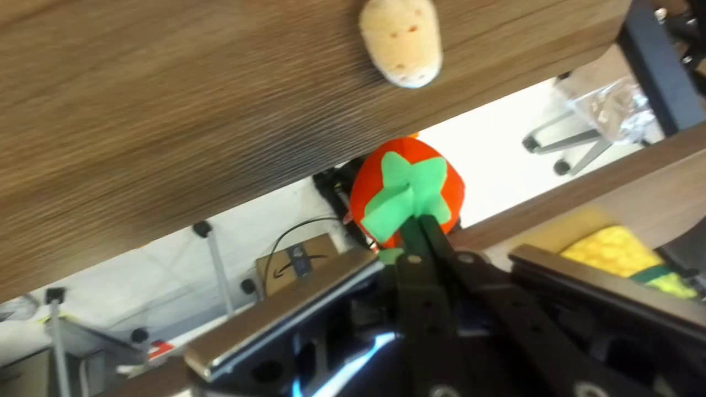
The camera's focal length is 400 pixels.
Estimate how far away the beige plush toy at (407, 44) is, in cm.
21.3
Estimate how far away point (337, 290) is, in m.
0.107
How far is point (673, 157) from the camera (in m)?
0.191
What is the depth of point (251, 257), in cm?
144.9
